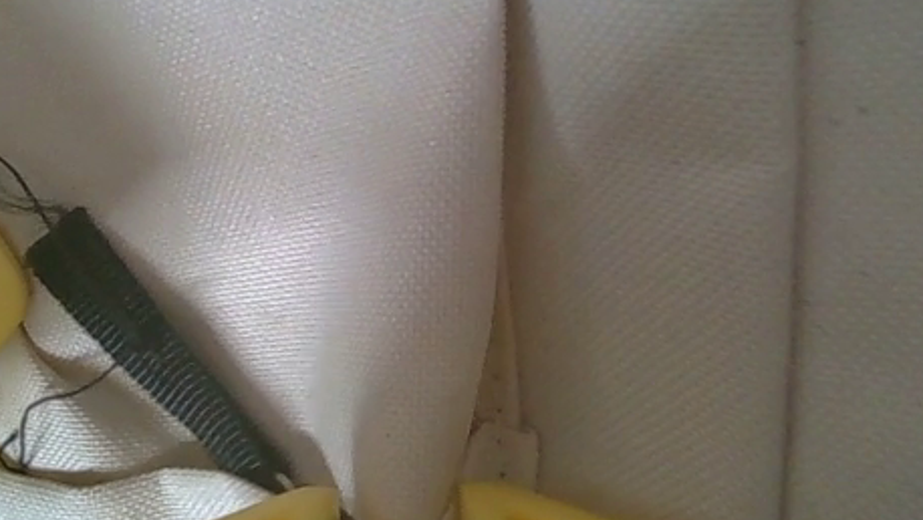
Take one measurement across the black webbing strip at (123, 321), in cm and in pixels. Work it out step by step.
Actual size ~ 4.4 cm
Edges: (50, 230), (250, 480)
Size in pixels = sqrt((250 - 50)**2 + (480 - 230)**2) = 320 px
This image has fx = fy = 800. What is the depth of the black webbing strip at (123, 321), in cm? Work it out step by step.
Depth = focal length * actual size / size in pixels = 800 * 4.4 / 320 = 11.0 cm
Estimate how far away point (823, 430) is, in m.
0.076
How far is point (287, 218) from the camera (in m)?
0.094
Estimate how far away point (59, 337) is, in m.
0.114
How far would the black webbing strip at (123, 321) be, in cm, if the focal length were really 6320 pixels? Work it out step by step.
Depth = focal length * actual size / size in pixels = 6320 * 4.4 / 320 = 86.9 cm
